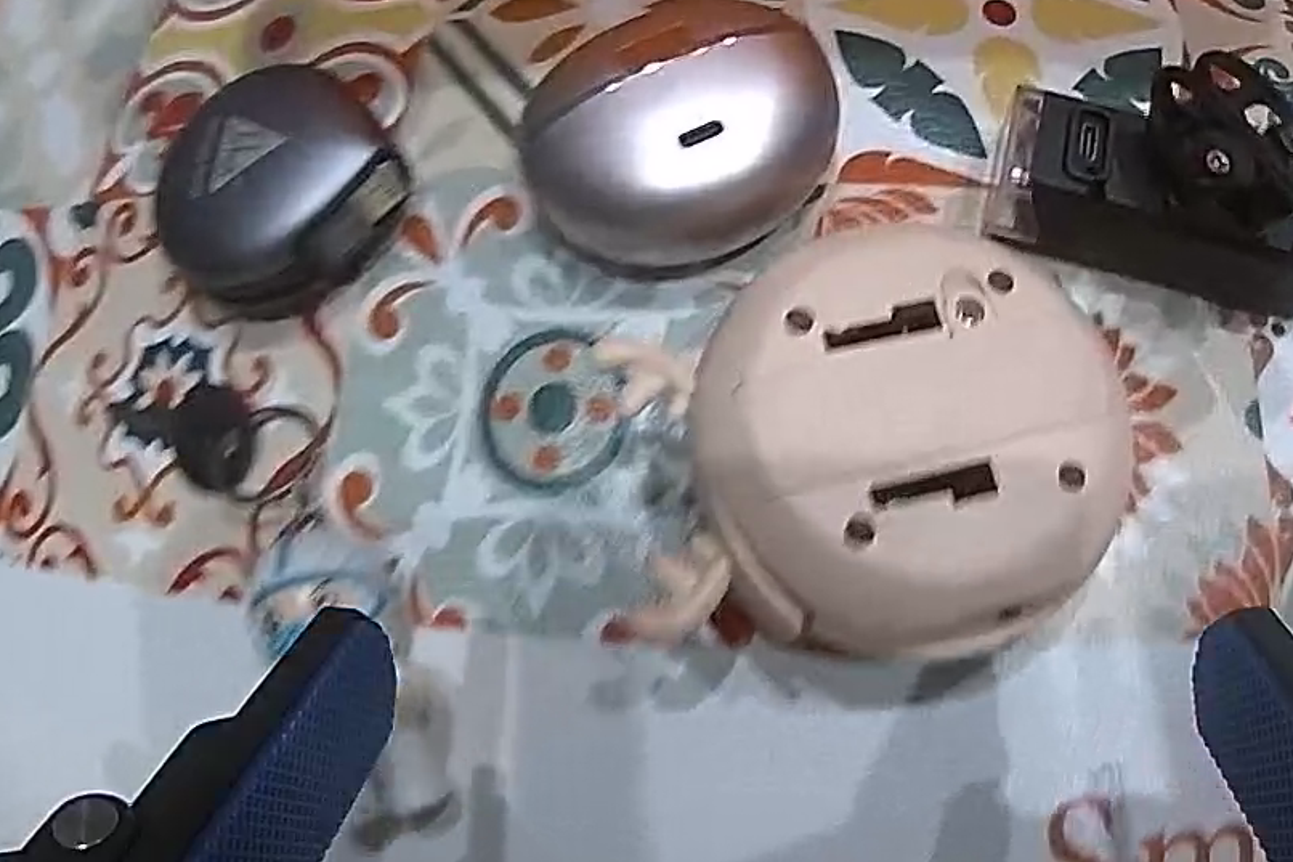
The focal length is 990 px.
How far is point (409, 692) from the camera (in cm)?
16.2
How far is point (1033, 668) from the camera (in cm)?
16.3
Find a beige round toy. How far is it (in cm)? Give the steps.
Position in the image: (907, 416)
Edge pixels: (694, 462), (1129, 423)
Apparent size = √((1129 − 694)² + (462 − 423)²) = 437 px
True size ≈ 6.7 cm
Distance = focal length × true size / apparent size = 990 × 6.7 / 437 = 15.2 cm
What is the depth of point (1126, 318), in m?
0.189
